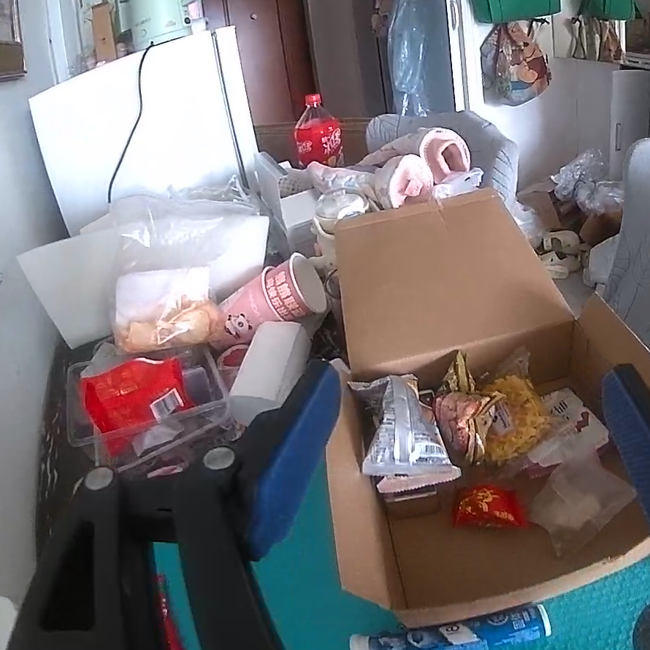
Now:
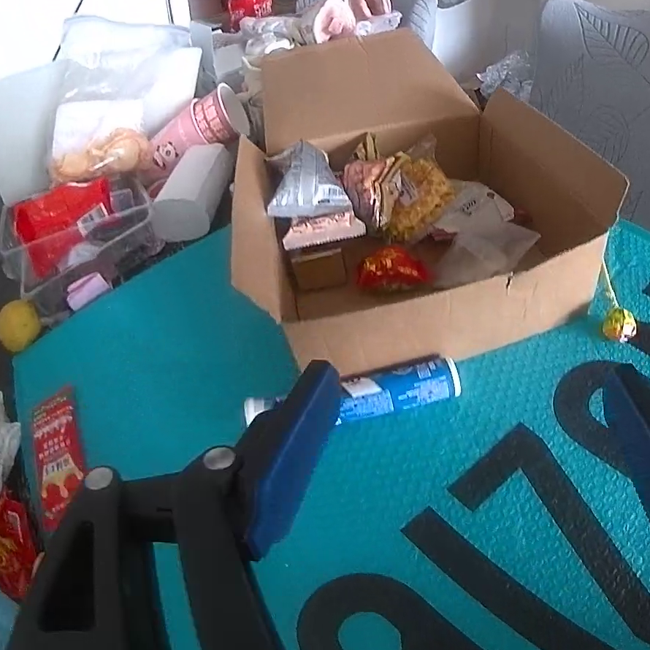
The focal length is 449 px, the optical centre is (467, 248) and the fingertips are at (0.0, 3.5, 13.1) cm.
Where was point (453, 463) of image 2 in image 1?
out of view
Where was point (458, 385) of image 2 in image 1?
[548, 626]
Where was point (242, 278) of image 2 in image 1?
[349, 576]
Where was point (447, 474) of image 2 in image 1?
out of view
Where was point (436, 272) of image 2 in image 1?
[530, 509]
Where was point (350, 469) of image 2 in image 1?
out of view
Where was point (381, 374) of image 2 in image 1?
[479, 623]
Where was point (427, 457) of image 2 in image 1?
out of view
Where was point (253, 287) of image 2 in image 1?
[360, 581]
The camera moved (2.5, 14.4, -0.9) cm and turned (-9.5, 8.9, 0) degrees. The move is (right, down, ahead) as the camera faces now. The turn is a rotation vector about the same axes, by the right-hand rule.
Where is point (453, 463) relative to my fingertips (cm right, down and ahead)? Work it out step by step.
Match in image 1: out of view, so can't triangulate
Estimated depth ≈ 26.6 cm
Right of the camera ≈ -0.9 cm
Down from the camera ≈ 13.9 cm
From the fingertips = (right, down, depth) - fingertips = (-0.9, 13.9, 26.6) - (0.0, 3.5, 13.1) = (-0.9, 10.4, 13.5) cm
Between the fingers? no
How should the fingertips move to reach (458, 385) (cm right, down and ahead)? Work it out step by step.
Match in image 1: (548, 626)
Lens distortion: too large to triangulate
Estimated depth ≈ 29.4 cm
Right of the camera ≈ -0.6 cm
Down from the camera ≈ 9.3 cm
From the fingertips = (right, down, depth) - fingertips = (-0.6, 9.3, 29.4) - (0.0, 3.5, 13.1) = (-0.6, 5.8, 16.3) cm
Between the fingers? no
